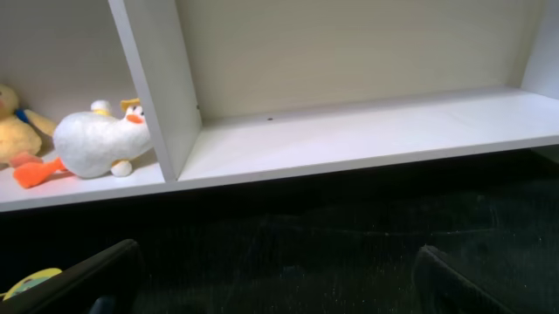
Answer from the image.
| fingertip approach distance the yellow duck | 10.5 inches. |
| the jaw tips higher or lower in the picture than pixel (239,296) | Higher. |
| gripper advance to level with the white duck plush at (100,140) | 8.3 inches. |
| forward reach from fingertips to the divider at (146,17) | 9.5 inches. |
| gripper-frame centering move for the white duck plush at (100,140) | Left 7.9 inches, down 2.2 inches. |
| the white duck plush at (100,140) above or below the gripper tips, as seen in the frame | Above. |
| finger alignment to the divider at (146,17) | Left 5.4 inches, up 2.5 inches. |
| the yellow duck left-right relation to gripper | Left. |
